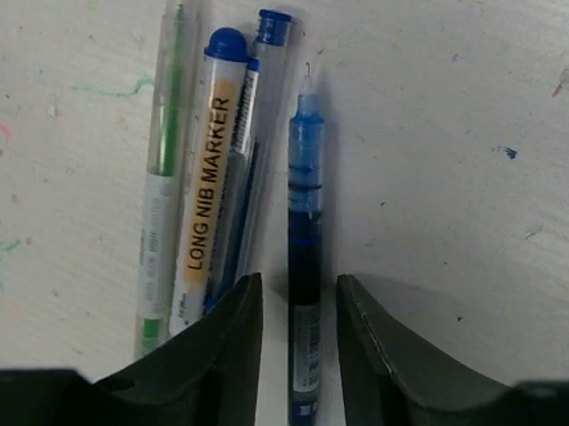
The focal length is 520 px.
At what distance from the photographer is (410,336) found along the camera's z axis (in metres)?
0.100

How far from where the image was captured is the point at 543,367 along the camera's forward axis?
140 mm

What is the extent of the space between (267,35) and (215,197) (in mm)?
47

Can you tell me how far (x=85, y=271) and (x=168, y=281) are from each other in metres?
0.031

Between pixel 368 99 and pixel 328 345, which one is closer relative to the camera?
pixel 368 99

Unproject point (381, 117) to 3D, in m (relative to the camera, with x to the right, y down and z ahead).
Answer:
(0.025, -0.025, 0.132)

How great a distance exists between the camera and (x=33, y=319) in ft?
0.635

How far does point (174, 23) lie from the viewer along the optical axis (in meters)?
0.141

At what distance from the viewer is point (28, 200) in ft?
0.579

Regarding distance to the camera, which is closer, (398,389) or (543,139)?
(398,389)

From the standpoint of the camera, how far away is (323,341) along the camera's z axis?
0.159 m

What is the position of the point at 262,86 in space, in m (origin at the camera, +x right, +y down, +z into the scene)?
(-0.006, -0.033, 0.134)

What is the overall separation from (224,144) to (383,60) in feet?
0.156

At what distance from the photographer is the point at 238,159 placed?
0.144m

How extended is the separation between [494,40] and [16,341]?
0.193m

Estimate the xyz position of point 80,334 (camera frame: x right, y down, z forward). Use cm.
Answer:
(-7.3, 4.3, 18.9)

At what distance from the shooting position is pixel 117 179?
16.3 centimetres

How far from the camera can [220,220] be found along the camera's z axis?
15.2 cm

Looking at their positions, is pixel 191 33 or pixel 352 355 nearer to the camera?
pixel 352 355

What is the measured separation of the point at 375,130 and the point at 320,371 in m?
0.077

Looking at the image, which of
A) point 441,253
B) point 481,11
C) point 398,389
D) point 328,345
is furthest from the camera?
point 328,345

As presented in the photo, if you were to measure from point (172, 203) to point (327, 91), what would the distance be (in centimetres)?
5.9

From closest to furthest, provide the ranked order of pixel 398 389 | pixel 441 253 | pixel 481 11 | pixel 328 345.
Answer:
pixel 398 389 → pixel 481 11 → pixel 441 253 → pixel 328 345
